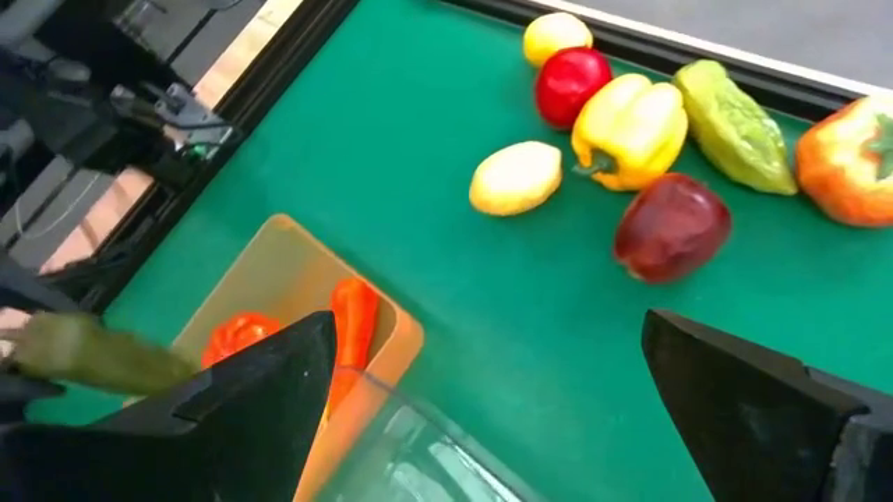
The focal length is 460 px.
[request] If a waterline drawn on the image rose steadily from its bottom edge, which of the cucumber or the orange-red fruit at (x=851, y=166) would it reach first?
[reply] The cucumber.
[request] A helper must lay a rope straight from the camera to one object. Which requires the longest rope, the small lemon at (x=560, y=34) or the cucumber?
[reply] The small lemon.
[request] Suppose we store range-from-camera for the pale lemon at (x=516, y=177) and the cucumber. Which gets the minimum of the two ranges, the pale lemon at (x=516, y=177) or the cucumber?
[reply] The cucumber.
[request] Scanning the image from right to left, is the cucumber passed before the yellow pepper at (x=635, y=128)?
[reply] No.
[request] Were the yellow pepper at (x=635, y=128) exchanged with an item placed at the very middle of the picture, in which direction, right or left, would the item be carried?
[reply] Right.
[request] From the camera's view, does putting your hand on the right side of the orange-red fruit at (x=851, y=166) and pushing move the orange-red fruit at (x=851, y=166) toward the pale lemon at (x=516, y=177)?
[reply] Yes.
